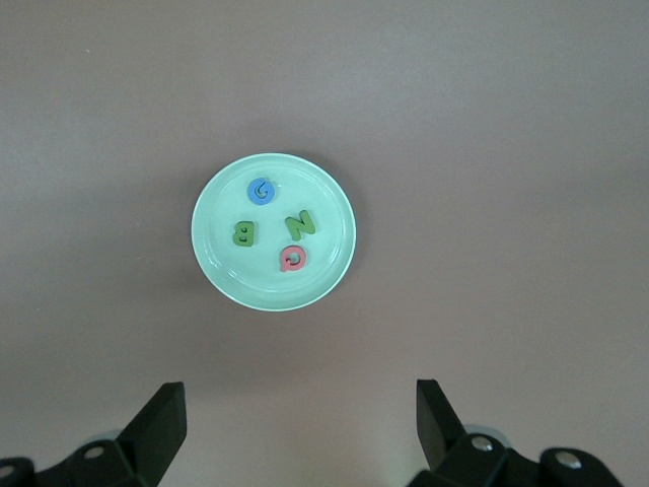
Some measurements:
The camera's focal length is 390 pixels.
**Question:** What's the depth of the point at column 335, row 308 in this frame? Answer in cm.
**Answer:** 53.1 centimetres

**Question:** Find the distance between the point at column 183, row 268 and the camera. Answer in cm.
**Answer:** 50.7 centimetres

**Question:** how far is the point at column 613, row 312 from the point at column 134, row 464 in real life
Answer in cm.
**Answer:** 63.3 centimetres

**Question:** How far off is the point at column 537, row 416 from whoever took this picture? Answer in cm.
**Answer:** 59.3 centimetres

